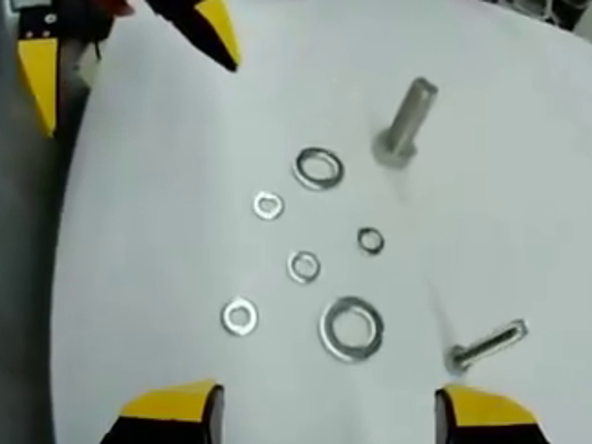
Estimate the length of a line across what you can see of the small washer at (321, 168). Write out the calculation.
Real size ≈ 3.4 cm
Opposite edges: (294, 168), (343, 168)
Size in pixels = 343 − 294 = 49 px
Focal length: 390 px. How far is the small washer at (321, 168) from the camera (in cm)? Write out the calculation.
Depth = focal length × real size ÷ size in pixels = 390 × 3.4 ÷ 49 = 27.1 cm
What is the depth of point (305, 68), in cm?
32.5
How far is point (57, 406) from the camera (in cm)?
14.6
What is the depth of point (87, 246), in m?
0.196
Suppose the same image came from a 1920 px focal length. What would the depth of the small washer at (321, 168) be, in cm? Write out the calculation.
Depth = focal length × real size ÷ size in pixels = 1920 × 3.4 ÷ 49 = 133.2 cm
